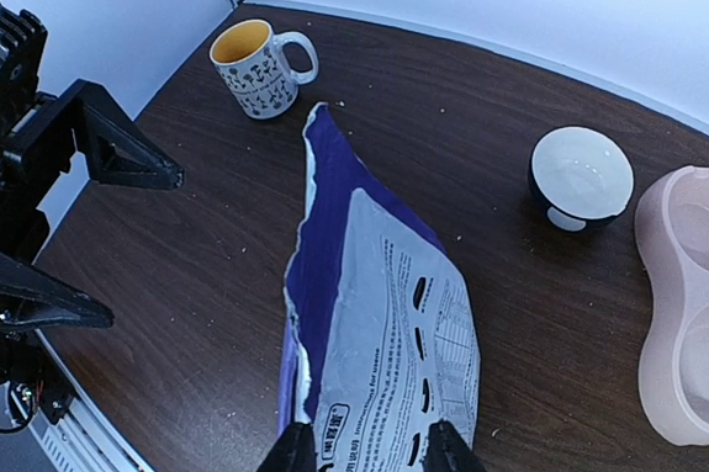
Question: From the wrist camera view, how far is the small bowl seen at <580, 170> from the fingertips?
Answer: 16.6 in

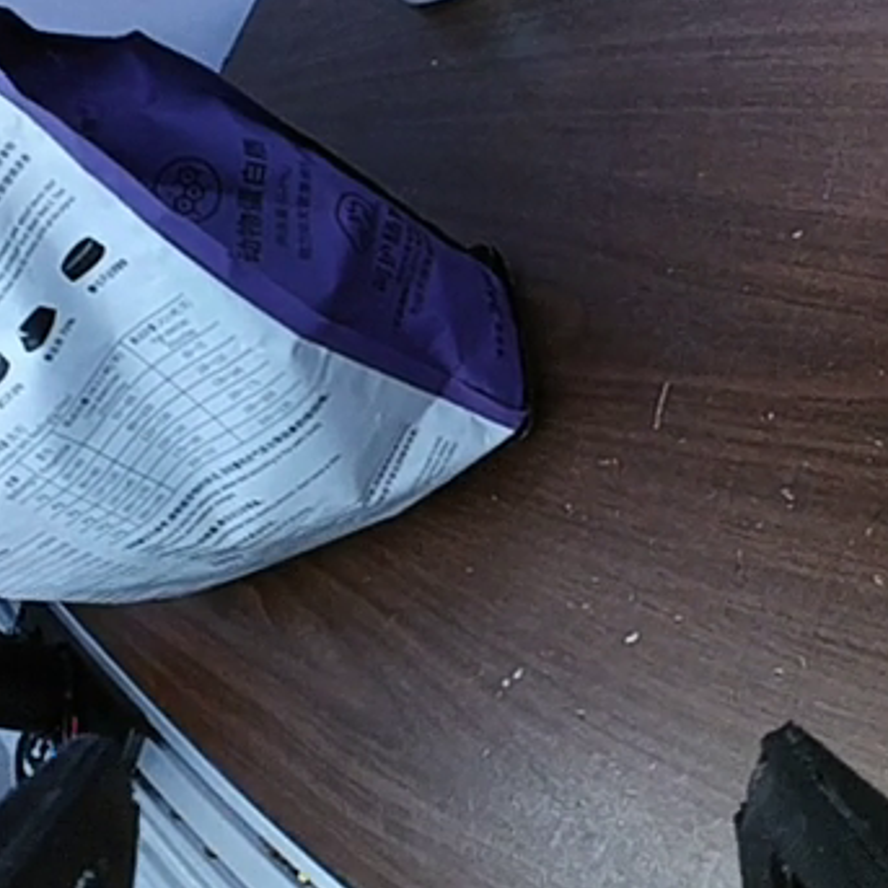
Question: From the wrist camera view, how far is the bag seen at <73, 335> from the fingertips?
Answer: 8.3 in

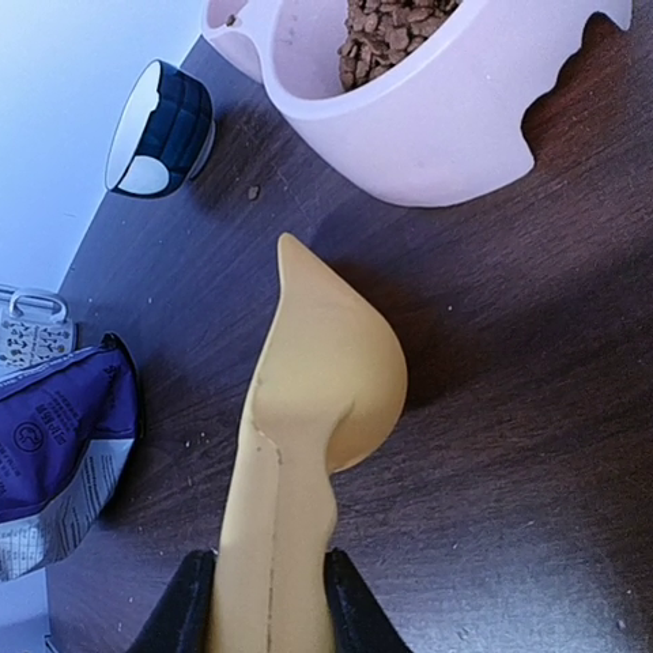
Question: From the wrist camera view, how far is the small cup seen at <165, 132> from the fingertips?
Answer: 11.2 in

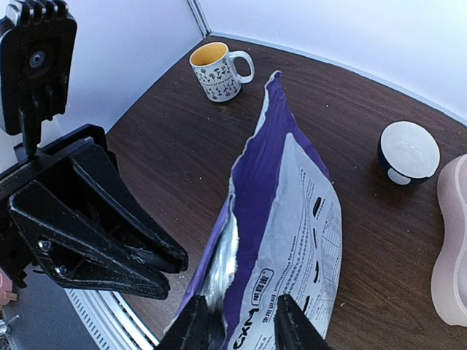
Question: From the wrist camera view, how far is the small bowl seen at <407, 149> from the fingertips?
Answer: 16.8 in

